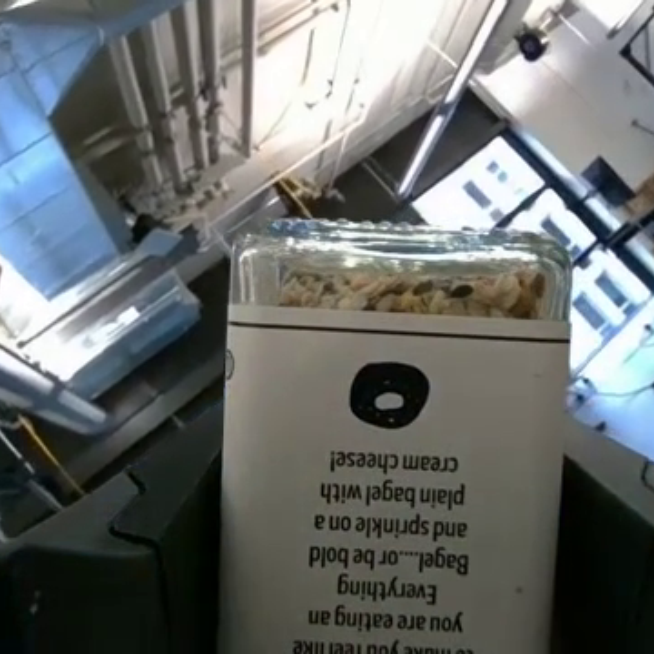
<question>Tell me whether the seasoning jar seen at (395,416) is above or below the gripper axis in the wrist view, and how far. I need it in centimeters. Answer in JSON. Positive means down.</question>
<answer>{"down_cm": -2.0}</answer>
